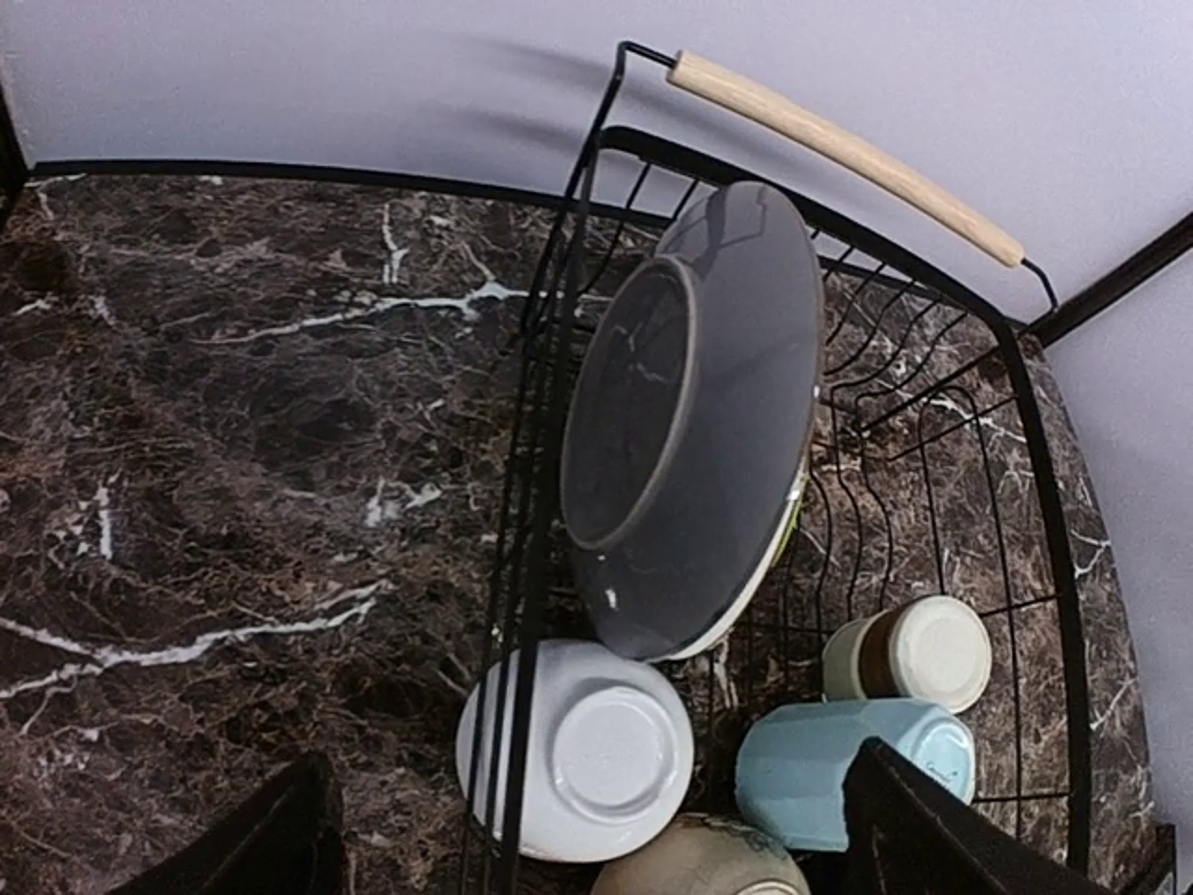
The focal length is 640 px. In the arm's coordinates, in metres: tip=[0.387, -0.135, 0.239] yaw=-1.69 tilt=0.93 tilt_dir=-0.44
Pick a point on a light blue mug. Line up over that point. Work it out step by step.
Light blue mug: at (796, 754)
Spot straight below the gripper: (418, 751)
Offset right in the image ~ 0.167 m
Offset up in the image ~ -0.006 m
Image right, in the arm's axes = (cos(yaw), sin(yaw)) = (cos(-1.69), sin(-1.69)) = (-0.119, -0.993)
Image up, in the arm's axes = (-sin(yaw), cos(yaw)) = (0.993, -0.119)
Move = offset right * image right + offset up * image up = 0.167 * (-0.119, -0.993) + (-0.006) * (0.993, -0.119) = (-0.026, -0.165) m
Goal = tip + move = (0.387, -0.135) + (-0.026, -0.165) = (0.361, -0.300) m
Length of the move = sqrt((-0.026)**2 + (-0.165)**2) = 0.167 m
Lined up already (within 0.02 m)? 0.167 >= 0.02, so no
